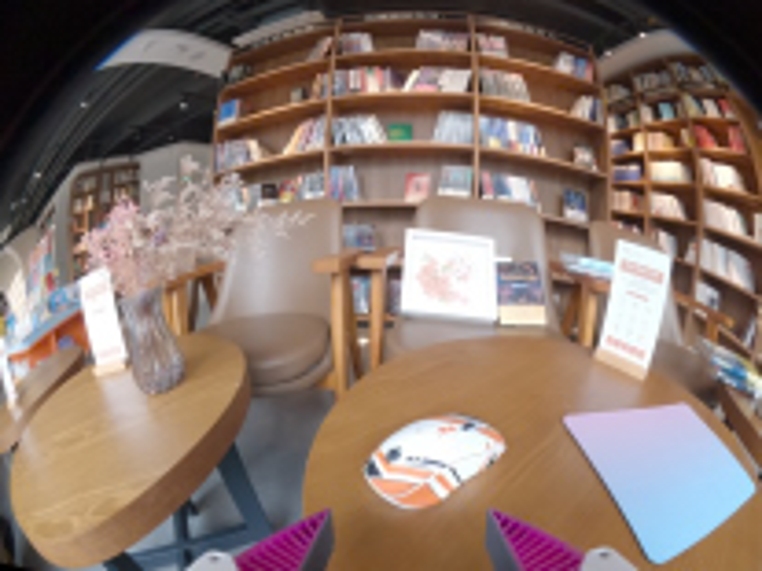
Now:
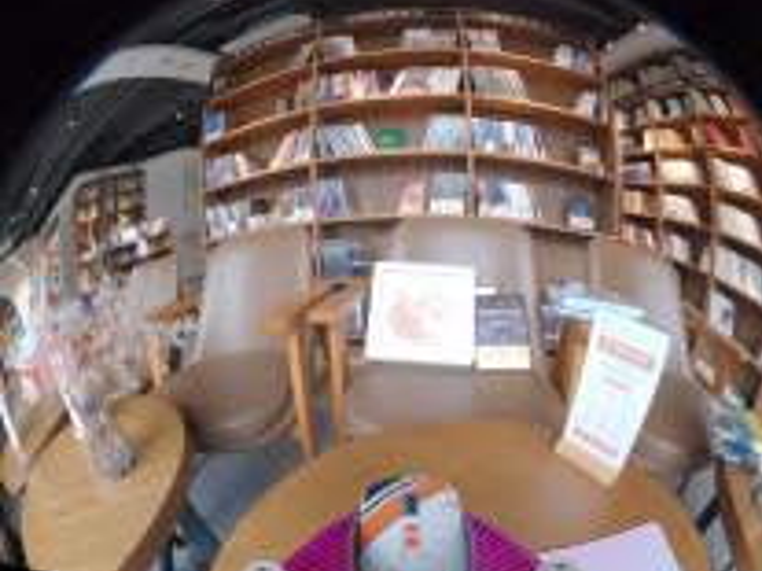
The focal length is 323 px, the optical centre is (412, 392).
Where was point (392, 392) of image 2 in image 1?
[430, 336]
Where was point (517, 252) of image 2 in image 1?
[530, 228]
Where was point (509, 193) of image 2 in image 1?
[511, 186]
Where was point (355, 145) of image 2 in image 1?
[367, 136]
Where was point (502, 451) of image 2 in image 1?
[554, 355]
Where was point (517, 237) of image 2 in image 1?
[529, 215]
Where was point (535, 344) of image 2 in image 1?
[548, 305]
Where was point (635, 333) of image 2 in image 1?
[648, 256]
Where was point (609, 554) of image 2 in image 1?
[659, 418]
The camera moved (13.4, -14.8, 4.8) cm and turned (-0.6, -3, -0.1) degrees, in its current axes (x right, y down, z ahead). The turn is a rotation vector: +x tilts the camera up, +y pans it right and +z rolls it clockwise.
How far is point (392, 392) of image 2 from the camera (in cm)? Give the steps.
Match in image 1: (430, 336)
Lens distortion: small
With the camera's turn undone = (430, 336) rotated by (0.6, 3, 0.1) degrees = (447, 332)
Disparity in y = 332 - 392 = -60 px
Pixels from centre = 332 - 392 = -60 px
Depth = (focal length × move down - pixels from centre × move ahead) / disparity = (323 × (-14.8) - (-60) × 4.8) / (-60) = (-4780.4 - (-288)) / (-60) = -4492.4 / (-60) = 74.9 cm
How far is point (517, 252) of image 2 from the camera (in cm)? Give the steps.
Match in image 1: (530, 228)
Lens distortion: too large to triangulate
Depth ≈ 85.5 cm
